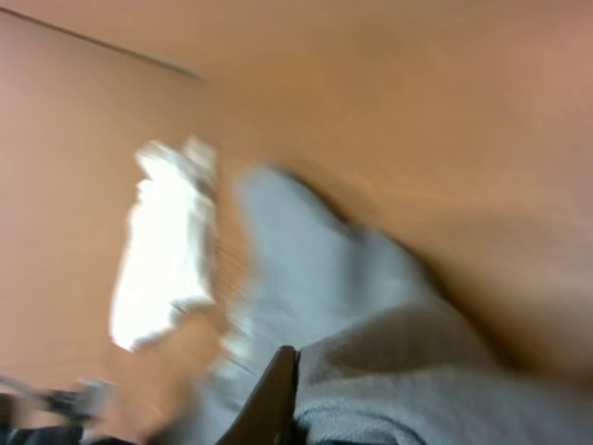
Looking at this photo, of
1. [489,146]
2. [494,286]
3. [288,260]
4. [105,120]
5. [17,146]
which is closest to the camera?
[494,286]

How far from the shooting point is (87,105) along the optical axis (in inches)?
27.36

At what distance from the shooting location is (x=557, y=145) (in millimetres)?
222

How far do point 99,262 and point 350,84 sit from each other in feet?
1.869

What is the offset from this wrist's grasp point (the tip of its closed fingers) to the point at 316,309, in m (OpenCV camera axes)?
(0.016, 0.039, 0.244)

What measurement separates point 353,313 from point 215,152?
0.363m

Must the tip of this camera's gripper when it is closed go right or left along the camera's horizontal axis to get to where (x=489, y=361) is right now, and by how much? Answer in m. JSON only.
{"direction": "right", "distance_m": 0.107}

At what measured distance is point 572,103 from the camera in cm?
22.0

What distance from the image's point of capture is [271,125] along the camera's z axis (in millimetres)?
476

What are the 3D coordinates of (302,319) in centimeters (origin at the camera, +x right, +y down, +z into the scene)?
(0.5, 8.5, 35.1)

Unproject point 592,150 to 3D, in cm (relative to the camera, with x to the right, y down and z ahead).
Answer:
(15.7, -3.8, 20.8)

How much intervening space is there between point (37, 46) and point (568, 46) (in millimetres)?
738

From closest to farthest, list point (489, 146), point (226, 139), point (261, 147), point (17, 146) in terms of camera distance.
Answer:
point (489, 146) < point (261, 147) < point (226, 139) < point (17, 146)

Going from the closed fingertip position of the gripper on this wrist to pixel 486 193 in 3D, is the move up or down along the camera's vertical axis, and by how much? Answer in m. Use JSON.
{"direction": "up", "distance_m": 0.053}

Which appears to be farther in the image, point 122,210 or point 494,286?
point 122,210

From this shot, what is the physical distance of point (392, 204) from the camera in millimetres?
306

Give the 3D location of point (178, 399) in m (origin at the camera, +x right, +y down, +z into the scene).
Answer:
(-0.149, 0.224, 0.508)

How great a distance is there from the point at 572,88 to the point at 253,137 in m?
0.351

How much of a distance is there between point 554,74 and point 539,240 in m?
0.099

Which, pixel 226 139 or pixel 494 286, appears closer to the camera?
pixel 494 286

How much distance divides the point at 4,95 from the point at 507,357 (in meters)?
0.758

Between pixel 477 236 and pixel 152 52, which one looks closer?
pixel 477 236

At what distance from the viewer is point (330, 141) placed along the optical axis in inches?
15.02

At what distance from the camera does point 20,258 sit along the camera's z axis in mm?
659

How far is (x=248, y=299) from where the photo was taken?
0.428 meters

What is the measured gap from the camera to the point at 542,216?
0.220 meters

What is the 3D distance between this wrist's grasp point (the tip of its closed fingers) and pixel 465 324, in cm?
16.9
